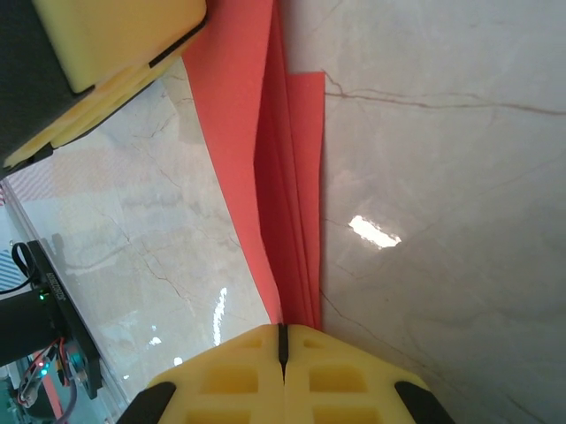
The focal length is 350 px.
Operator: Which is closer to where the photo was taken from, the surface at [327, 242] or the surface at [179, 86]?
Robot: surface at [327, 242]
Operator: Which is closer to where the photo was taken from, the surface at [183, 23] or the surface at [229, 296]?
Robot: surface at [183, 23]
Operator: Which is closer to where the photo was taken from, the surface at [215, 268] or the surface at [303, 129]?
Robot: surface at [303, 129]
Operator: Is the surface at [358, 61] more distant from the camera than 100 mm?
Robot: no
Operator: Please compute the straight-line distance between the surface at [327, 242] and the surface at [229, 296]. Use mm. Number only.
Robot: 53
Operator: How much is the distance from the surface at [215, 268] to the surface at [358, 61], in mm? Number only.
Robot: 85
